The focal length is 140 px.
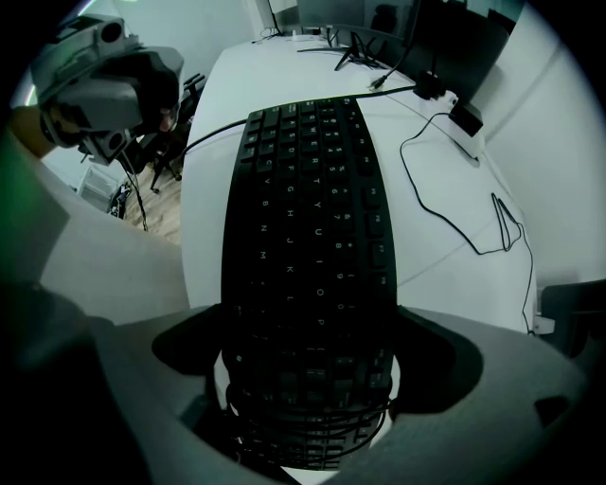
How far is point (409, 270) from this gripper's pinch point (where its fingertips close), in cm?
11.2

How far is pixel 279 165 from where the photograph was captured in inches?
4.58

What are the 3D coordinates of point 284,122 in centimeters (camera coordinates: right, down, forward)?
(-2.1, -11.9, 12.4)

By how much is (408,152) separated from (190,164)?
0.318 m

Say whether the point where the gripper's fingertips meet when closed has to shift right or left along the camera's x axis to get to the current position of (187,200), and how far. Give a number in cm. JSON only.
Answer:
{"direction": "left", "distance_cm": 14.9}

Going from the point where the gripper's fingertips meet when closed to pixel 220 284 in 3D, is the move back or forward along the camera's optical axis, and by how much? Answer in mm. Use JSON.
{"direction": "forward", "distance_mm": 22}

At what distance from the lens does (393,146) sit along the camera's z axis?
0.504ft

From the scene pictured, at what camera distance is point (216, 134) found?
18.2 centimetres

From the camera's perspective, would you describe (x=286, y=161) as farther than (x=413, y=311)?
Yes

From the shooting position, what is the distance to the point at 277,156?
0.118 metres

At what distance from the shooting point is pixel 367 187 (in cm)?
10.5

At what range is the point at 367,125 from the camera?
16.6 cm

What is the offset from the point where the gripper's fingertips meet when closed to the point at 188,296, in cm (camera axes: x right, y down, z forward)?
(-12.3, 1.3, 2.2)

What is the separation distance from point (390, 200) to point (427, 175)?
0.077 metres

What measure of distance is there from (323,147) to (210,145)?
0.614ft

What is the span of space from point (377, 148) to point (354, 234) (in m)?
0.137

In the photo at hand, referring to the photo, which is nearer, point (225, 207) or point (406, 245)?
point (406, 245)

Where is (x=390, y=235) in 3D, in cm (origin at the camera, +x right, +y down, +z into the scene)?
(6.5, -0.2, 9.8)

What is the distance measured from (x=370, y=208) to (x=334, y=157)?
5.3 cm

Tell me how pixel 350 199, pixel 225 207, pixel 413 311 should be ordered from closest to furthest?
pixel 413 311, pixel 350 199, pixel 225 207

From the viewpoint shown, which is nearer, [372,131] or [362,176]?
[362,176]

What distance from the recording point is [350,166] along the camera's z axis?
0.109 m

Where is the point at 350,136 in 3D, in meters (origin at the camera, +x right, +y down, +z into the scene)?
(0.043, -0.094, 0.113)

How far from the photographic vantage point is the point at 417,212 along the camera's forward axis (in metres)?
0.131

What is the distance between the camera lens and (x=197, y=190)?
15.8 centimetres

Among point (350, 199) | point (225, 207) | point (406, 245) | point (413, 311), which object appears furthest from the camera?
point (225, 207)

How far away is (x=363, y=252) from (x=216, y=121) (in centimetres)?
32.0
